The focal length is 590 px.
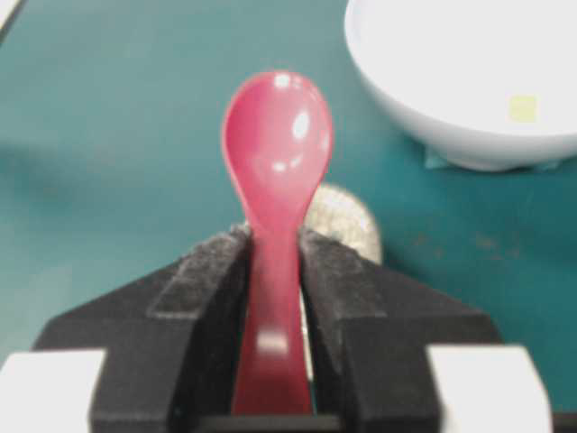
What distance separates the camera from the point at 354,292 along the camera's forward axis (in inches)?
3.93

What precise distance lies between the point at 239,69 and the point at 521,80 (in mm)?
169

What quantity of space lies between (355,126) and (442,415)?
0.909ft

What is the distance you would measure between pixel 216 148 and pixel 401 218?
0.370 ft

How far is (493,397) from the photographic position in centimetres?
7.2

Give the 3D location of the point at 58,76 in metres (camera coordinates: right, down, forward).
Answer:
(-0.150, -0.099, 0.389)

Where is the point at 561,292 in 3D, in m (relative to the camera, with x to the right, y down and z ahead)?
(0.122, 0.030, 0.259)

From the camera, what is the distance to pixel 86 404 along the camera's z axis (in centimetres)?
7.0

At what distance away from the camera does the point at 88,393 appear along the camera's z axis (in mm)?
71

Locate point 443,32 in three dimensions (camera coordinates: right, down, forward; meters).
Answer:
(0.090, -0.109, 0.333)

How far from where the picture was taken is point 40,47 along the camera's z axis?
413mm

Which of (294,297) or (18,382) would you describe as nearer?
(18,382)

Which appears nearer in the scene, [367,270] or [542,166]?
[367,270]

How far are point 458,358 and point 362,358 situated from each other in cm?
1.3

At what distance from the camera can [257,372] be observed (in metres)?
0.14

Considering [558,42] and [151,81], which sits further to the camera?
[151,81]

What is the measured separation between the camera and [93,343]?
8.1 centimetres

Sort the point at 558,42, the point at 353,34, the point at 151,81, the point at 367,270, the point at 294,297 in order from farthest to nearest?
the point at 151,81
the point at 558,42
the point at 353,34
the point at 294,297
the point at 367,270

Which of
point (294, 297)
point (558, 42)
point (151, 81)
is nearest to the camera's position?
point (294, 297)

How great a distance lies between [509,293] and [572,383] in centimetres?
4.5

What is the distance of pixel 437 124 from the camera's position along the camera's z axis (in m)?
0.24

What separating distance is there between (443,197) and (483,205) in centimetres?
2.0

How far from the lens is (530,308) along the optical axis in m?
0.26
